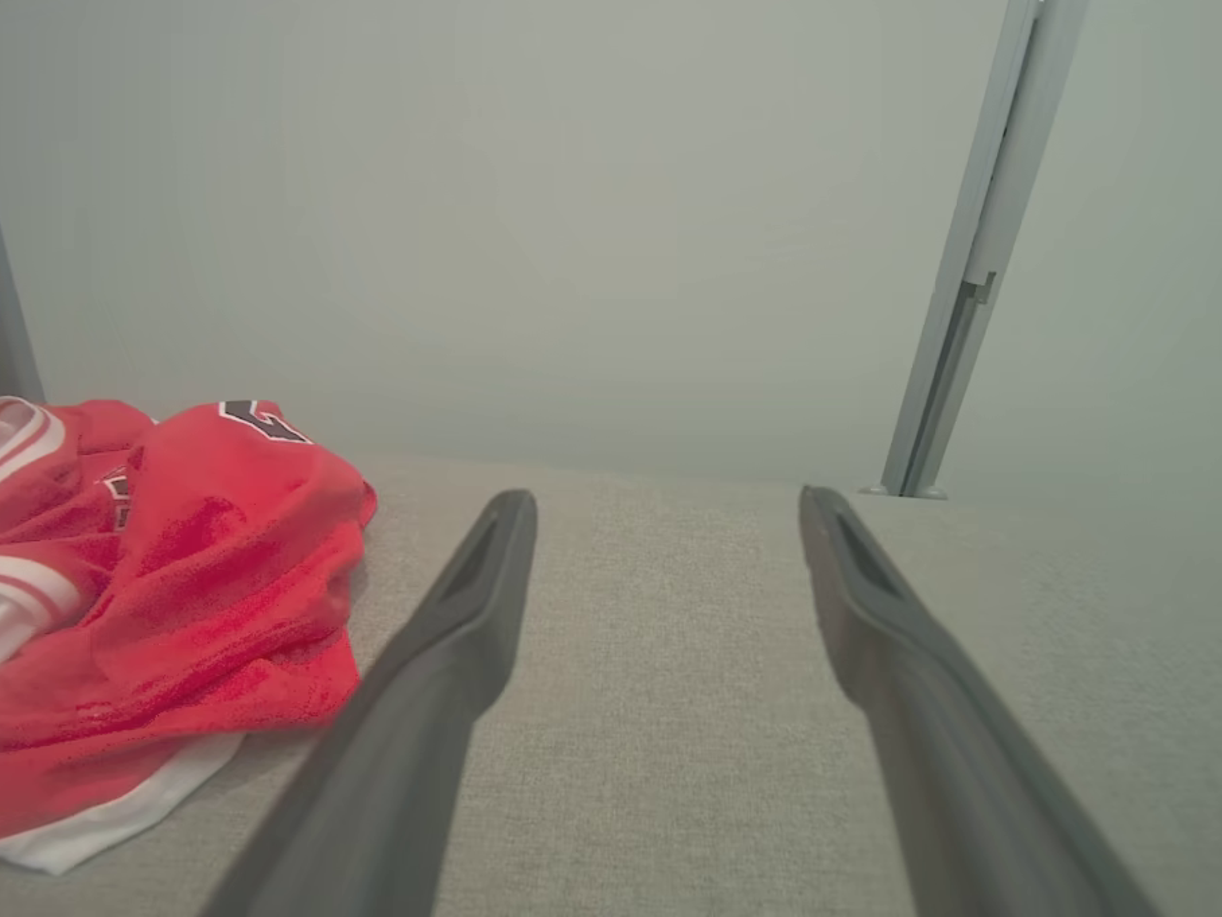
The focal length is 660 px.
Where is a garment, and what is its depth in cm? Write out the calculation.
Position in the image: (201, 659)
Endpoints: (32, 866), (326, 451)
Apparent size = √((326 − 32)² + (866 − 451)²) = 509 px
True size ≈ 18.3 cm
Distance = focal length × true size ÷ apparent size = 660 × 18.3 ÷ 509 = 23.7 cm
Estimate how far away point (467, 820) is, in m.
0.219
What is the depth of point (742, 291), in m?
0.690
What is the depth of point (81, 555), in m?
0.246
